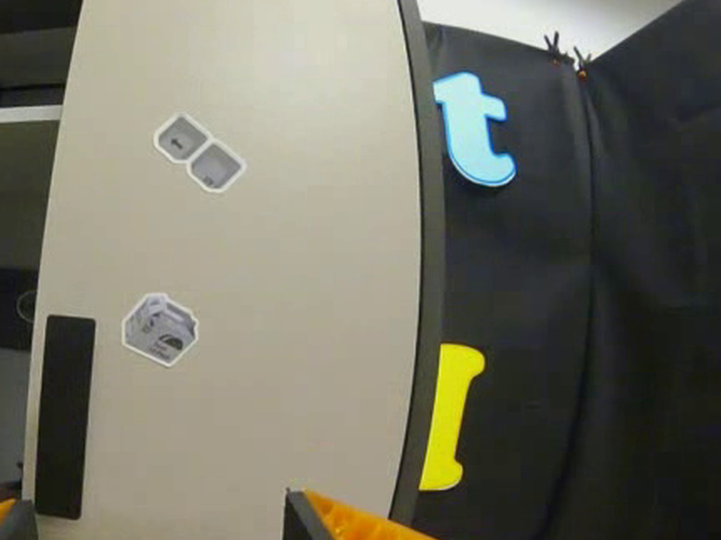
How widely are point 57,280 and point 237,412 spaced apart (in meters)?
0.142

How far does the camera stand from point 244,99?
0.329 metres

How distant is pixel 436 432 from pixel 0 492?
0.841 m

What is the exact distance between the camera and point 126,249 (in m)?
0.290

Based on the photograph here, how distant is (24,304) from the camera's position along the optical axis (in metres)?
0.571

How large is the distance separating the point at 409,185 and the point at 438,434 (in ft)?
2.652

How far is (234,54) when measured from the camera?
33.3 cm

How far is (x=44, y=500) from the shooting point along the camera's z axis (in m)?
0.246

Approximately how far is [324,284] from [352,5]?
248 millimetres

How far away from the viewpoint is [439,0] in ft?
4.207

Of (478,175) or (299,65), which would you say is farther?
(478,175)

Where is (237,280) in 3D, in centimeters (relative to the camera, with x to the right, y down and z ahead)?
(-7.3, 0.7, 31.1)

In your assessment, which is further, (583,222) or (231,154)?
(583,222)

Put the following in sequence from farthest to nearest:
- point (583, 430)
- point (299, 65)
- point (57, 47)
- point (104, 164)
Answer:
1. point (583, 430)
2. point (57, 47)
3. point (299, 65)
4. point (104, 164)

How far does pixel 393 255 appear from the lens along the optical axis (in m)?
0.350

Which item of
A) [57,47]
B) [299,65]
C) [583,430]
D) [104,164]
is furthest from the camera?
[583,430]

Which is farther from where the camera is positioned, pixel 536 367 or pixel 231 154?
pixel 536 367

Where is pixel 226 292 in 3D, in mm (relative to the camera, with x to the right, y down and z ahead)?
(-79, 15, 308)

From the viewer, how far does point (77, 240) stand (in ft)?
0.922

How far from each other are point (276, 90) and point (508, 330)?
2.898ft

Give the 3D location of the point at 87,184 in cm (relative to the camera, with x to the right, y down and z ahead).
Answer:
(-16.3, -6.1, 28.8)

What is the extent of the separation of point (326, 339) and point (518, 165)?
3.180ft

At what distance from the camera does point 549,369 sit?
1.095 metres
